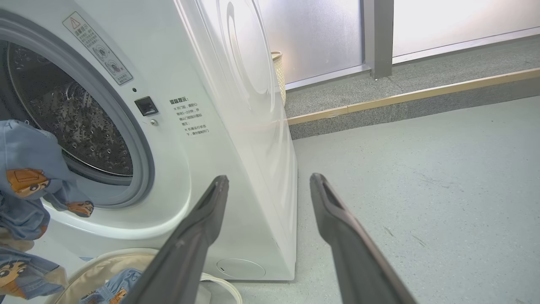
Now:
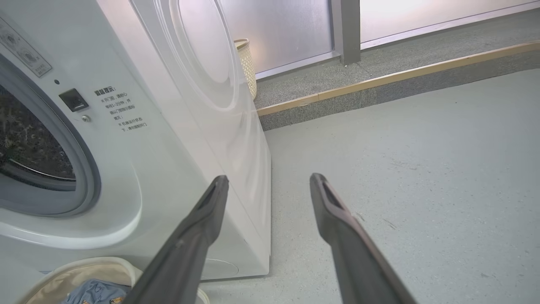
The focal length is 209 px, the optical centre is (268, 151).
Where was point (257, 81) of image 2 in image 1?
[286, 91]
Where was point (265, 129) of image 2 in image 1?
[292, 138]
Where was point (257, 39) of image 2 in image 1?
[289, 51]
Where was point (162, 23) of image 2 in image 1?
[224, 42]
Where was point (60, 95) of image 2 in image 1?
[136, 101]
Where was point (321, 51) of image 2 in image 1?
[351, 64]
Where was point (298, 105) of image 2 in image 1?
[327, 117]
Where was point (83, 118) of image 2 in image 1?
[152, 122]
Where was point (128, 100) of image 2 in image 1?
[197, 109]
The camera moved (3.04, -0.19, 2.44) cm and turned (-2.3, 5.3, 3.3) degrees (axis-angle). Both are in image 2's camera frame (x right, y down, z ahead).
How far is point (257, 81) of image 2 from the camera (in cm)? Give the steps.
In image 1: (286, 91)
Lens distortion: small
Without the rotation = (286, 91) rotated by (2.3, -5.3, -3.3) degrees = (263, 82)
Shift in x = 263 − 257 = 6 px, too small to triangulate
Estimated depth ≈ 114.9 cm
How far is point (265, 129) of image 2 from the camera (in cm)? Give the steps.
In image 1: (292, 138)
Lens distortion: small
Without the rotation = (292, 138) rotated by (2.3, -5.3, -3.3) degrees = (272, 129)
Shift in x = 272 − 265 = 7 px, too small to triangulate
Estimated depth ≈ 99.3 cm
